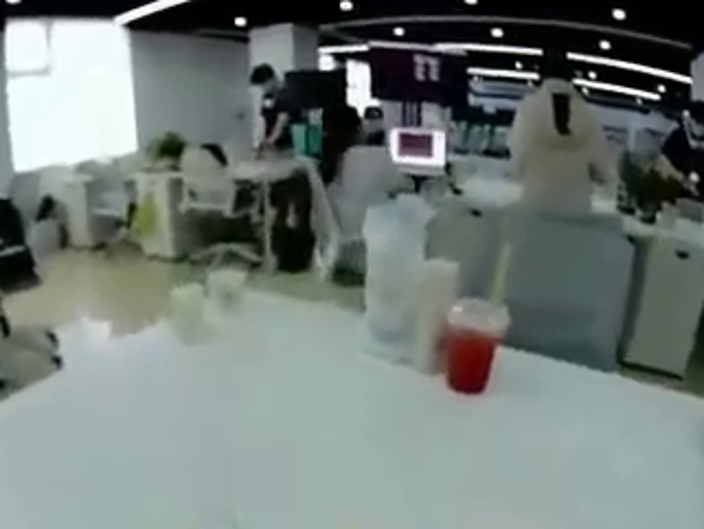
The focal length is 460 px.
> How far off is the surface at x=284, y=167 from the surface at x=55, y=240, in metres? No need to be exact. Number only.
2.6
> What is the Euclidean distance between the surface at x=143, y=253 and the surface at x=16, y=126, in metres? No need to be exact. Number only.
2.1
> How much distance lies between the surface at x=27, y=284 and the surface at x=305, y=306, point to point, in metres? No need to be exact. Number only.
1.7
> What depth does the camera see the surface at x=55, y=240 at, in metres? No need to be exact. Number only.
4.1
> What's the depth of the surface at x=305, y=306 in this frame, in metres? No need to be exact. Number only.
1.0
> Depth to the surface at x=437, y=71, please. Answer in metres. No need to be exact. Number only.
2.6
